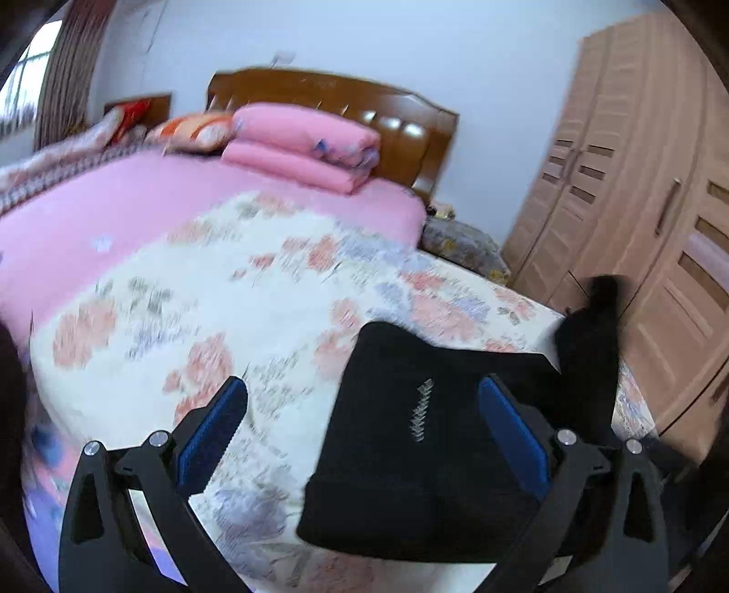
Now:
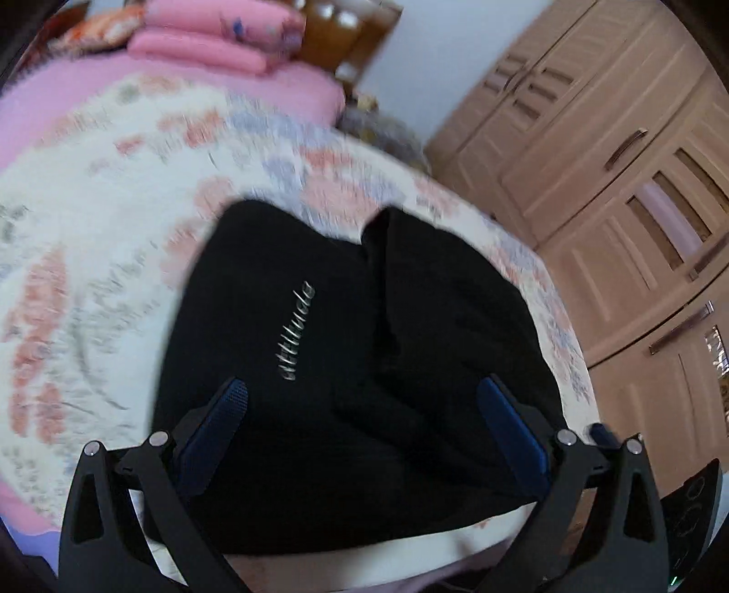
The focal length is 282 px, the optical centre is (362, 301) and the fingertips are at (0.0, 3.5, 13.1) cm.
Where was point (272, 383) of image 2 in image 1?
[408, 445]
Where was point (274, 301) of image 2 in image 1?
[405, 393]
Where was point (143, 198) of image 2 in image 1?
[286, 309]
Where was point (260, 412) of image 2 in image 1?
[400, 462]
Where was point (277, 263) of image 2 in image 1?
[404, 368]
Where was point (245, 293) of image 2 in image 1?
[384, 387]
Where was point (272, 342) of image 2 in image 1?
[406, 420]
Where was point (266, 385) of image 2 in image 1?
[404, 446]
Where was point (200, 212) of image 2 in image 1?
[336, 325]
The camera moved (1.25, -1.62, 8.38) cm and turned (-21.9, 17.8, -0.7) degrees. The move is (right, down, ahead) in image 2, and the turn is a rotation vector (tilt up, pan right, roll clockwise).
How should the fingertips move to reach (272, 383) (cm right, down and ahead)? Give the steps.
In image 1: (408, 445)
Lens distortion: too large to triangulate
Estimated depth: about 14.9 cm
Right of the camera: about -5.1 cm
Down from the camera: about 4.6 cm
From the fingertips = (right, down, depth) - fingertips = (-5.1, 4.6, 14.9) - (0.0, 3.5, 13.1) = (-5.1, 1.1, 1.8) cm
If I closed now, would that point be between the fingertips? no
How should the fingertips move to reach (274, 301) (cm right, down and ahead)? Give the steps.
In image 1: (405, 393)
Lens distortion: too large to triangulate
Estimated depth: about 17.1 cm
Right of the camera: about -5.6 cm
Down from the camera: about 0.0 cm
From the fingertips = (right, down, depth) - fingertips = (-5.6, 0.0, 17.1) - (0.0, 3.5, 13.1) = (-5.6, -3.5, 4.0) cm
If I closed now, would that point be between the fingertips? no
